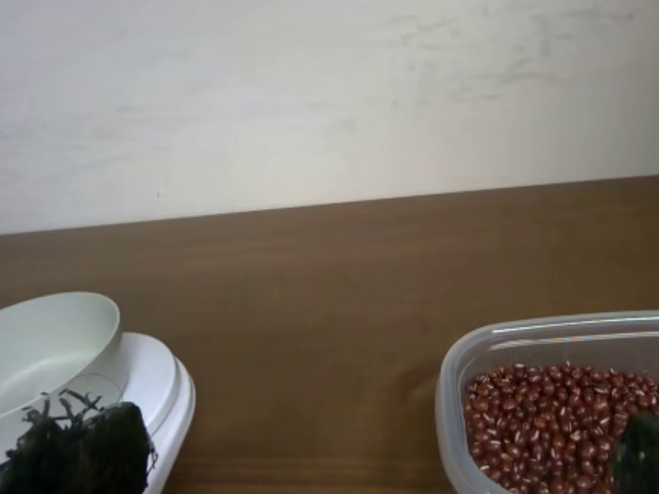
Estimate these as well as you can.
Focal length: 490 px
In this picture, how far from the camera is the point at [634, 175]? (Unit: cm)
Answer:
56.4cm
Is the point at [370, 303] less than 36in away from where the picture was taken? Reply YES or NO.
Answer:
YES
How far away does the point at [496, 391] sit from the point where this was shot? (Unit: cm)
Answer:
24.2cm
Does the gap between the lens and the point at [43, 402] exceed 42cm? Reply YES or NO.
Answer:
NO
